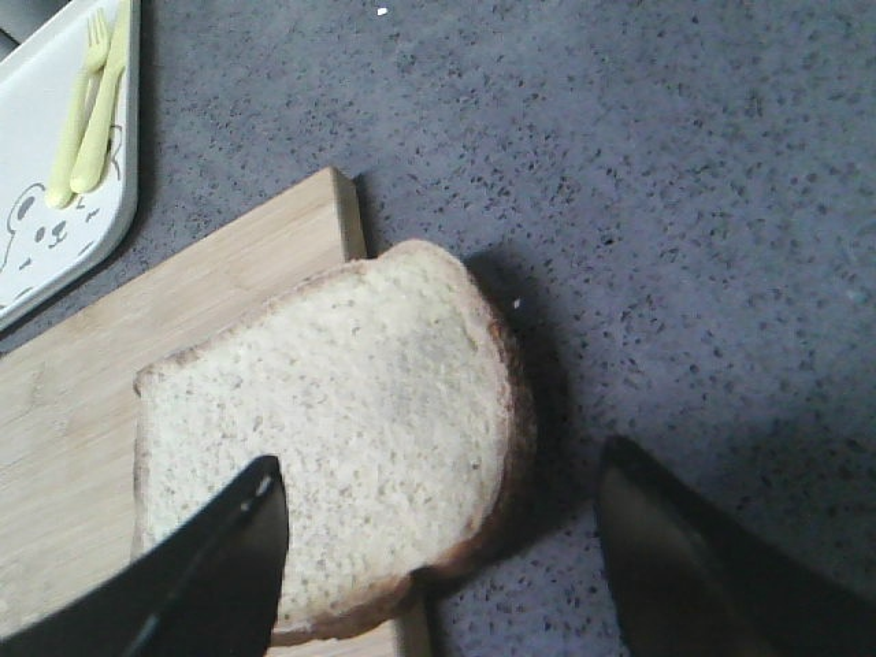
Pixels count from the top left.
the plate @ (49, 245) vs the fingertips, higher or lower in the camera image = Higher
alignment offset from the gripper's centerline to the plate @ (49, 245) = Left by 22.4 cm; down by 2.9 cm
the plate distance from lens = 38.7 cm
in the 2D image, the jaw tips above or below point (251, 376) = Below
